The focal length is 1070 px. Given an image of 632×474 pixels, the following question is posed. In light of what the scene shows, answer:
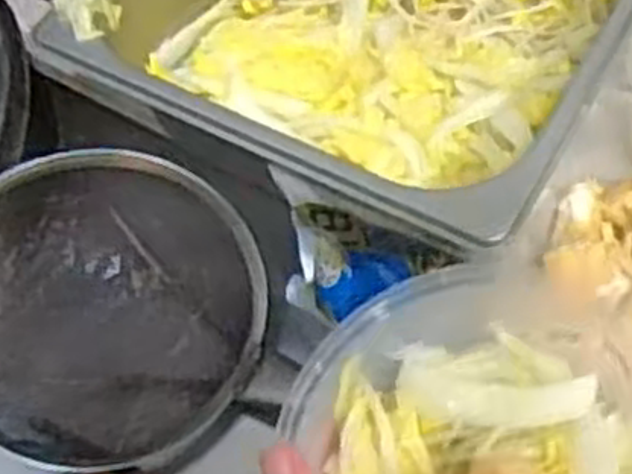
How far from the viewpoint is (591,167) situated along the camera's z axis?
1.865 feet

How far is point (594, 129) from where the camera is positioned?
1.850 feet

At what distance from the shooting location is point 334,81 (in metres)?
0.59

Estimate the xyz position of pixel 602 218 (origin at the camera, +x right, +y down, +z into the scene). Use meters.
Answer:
(0.148, -0.009, 0.537)

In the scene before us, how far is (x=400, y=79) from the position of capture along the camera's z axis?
58.6cm

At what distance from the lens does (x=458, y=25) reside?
587 mm

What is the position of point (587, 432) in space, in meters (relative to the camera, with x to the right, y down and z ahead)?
(0.101, 0.072, 0.389)

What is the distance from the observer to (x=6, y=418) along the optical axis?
2.035 feet

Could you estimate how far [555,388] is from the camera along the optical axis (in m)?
0.40

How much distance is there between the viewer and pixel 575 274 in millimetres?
509

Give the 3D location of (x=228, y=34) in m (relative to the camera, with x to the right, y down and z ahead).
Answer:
(-0.048, -0.116, 0.619)

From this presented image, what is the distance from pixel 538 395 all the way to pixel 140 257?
306 mm

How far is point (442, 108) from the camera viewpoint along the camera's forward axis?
57.6 cm
